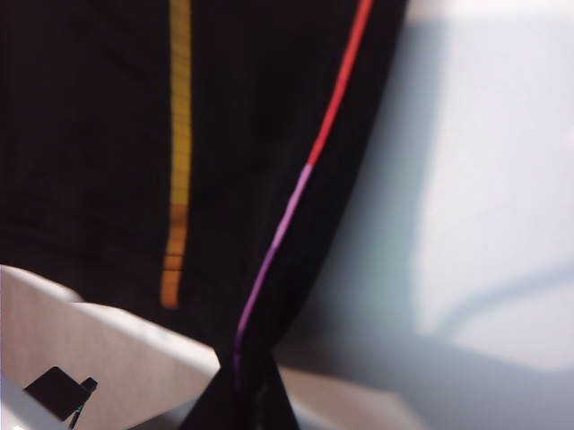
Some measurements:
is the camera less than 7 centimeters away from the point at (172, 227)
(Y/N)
N
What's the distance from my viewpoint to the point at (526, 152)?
9.4 centimeters
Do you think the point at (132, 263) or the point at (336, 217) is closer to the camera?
the point at (336, 217)
